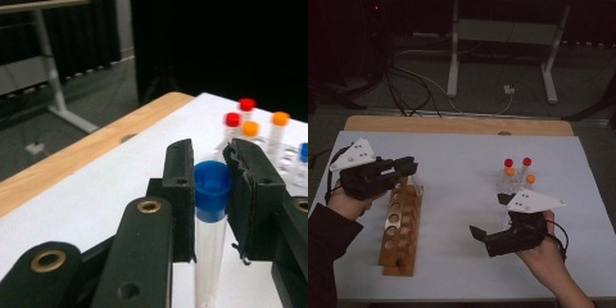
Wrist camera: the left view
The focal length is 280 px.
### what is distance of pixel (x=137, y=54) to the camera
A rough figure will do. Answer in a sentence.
In camera coordinates, pixel (x=137, y=54) has a depth of 152cm.

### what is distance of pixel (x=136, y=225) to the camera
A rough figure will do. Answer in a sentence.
In camera coordinates, pixel (x=136, y=225) has a depth of 6cm.

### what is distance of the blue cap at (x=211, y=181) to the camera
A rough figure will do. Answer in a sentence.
In camera coordinates, the blue cap at (x=211, y=181) has a depth of 9cm.

